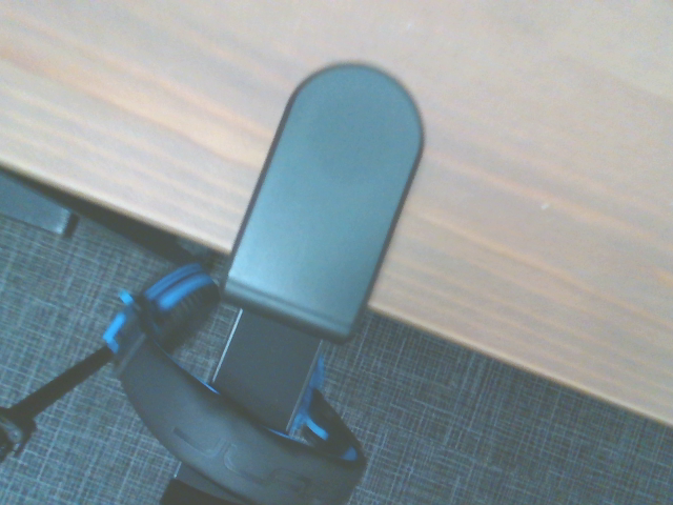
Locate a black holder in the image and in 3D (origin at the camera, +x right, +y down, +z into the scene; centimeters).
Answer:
(331, 189), at (-0.1, -1.3, 15.1)

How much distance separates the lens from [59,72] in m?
0.151

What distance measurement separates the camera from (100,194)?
5.99 inches

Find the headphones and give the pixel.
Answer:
[217, 426]

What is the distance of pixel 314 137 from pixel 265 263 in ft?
0.106

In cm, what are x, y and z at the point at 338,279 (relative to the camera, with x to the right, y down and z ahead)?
(0.0, 0.8, 15.1)

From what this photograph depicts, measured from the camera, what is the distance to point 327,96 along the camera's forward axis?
0.502 feet

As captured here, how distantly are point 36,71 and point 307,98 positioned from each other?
0.209ft

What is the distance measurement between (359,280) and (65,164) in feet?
0.244

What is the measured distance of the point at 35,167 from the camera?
0.150 meters

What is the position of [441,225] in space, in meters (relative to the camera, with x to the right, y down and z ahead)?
(0.026, -0.005, 0.163)

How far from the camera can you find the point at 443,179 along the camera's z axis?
0.532ft

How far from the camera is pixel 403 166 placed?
0.506 ft

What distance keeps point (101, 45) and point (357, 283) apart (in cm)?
8.3

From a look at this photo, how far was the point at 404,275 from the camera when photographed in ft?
0.533

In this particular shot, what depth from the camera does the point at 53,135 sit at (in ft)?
0.495
